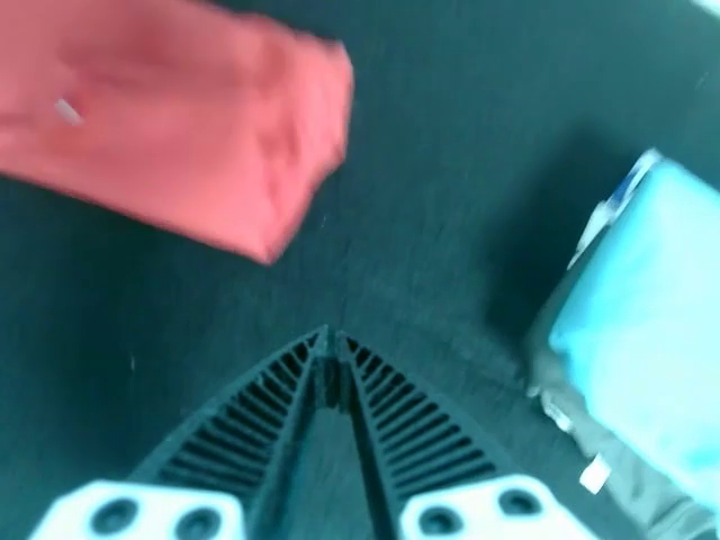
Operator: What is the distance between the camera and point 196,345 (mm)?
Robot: ~307 mm.
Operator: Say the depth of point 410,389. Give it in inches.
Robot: ~4.2 in.
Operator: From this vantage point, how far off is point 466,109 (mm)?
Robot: ~342 mm.
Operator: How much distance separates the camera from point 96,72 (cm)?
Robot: ~31.4 cm.
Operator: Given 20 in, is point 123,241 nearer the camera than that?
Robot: Yes.
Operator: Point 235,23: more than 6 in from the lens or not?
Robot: Yes.
